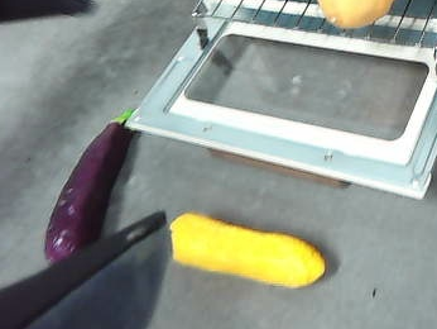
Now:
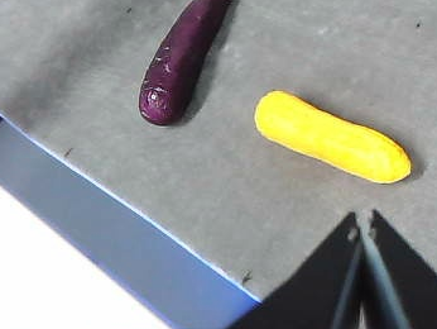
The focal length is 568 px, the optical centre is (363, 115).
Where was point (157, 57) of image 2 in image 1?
[60, 201]
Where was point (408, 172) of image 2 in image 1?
[323, 271]
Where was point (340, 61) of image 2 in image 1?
[246, 175]
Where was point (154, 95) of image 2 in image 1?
[60, 240]
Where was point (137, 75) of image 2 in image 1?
[40, 222]
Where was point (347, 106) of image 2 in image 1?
[258, 218]
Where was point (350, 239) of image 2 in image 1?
on the gripper
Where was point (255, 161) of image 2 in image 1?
[172, 288]
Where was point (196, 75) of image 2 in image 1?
[103, 212]
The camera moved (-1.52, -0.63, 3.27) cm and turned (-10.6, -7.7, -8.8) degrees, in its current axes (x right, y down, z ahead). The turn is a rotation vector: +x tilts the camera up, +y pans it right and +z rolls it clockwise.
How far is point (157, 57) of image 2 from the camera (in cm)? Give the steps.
Match in image 1: (60, 201)
Lens distortion: small
Corrected for the turn = (60, 201) rotated by (10.6, 7.7, 8.8) degrees = (152, 55)
Shift in x = 152 - 157 = -5 px, too small to triangulate
Depth by eye ~ 48.4 cm
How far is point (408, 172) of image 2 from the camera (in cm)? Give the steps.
Match in image 1: (323, 271)
Lens distortion: small
Corrected for the turn = (323, 271) rotated by (10.6, 7.7, 8.8) degrees = (385, 160)
Shift in x = 385 - 408 = -23 px
Pixels from centre = 385 - 363 = 22 px
Depth = (focal length * move right - pixels from centre * move ahead) / shift = (568 * (-1.52) - 22 * 3.27) / (-23) = (-863.36 - 71.94) / (-23) = -935.3 / (-23) = 40.7 cm
